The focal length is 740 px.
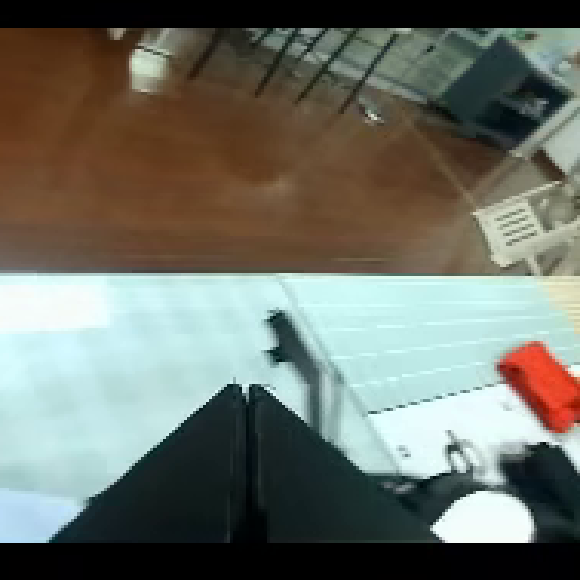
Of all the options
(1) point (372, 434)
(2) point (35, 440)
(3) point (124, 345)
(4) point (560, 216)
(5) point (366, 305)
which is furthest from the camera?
(4) point (560, 216)

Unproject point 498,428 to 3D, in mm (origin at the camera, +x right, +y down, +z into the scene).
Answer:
(361, 239, 1291)

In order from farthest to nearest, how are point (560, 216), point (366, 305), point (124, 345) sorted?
point (560, 216) → point (366, 305) → point (124, 345)

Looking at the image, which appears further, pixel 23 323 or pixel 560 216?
pixel 560 216

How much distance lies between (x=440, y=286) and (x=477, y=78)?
177.40 inches

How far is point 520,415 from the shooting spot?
1.381m

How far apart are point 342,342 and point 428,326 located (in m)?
0.297

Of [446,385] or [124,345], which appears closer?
[124,345]

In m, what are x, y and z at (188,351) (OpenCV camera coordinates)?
(-0.122, 0.074, 0.884)

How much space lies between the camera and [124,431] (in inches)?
29.09

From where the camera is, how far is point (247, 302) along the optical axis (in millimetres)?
1034

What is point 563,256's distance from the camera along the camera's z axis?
14.176 ft

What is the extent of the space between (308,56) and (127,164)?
2149 millimetres

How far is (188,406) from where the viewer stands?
82.4 centimetres

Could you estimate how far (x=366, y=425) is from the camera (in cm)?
103.4

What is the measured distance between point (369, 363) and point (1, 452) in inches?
25.15

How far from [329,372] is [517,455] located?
0.398 m

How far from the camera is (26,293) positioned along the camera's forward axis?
2.526 ft

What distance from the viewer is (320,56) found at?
4.531 metres

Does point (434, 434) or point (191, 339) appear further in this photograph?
point (434, 434)

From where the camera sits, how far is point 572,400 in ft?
4.764

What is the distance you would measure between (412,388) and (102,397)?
0.586 metres

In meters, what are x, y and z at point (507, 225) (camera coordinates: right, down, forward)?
(1.260, -0.374, 4.338)
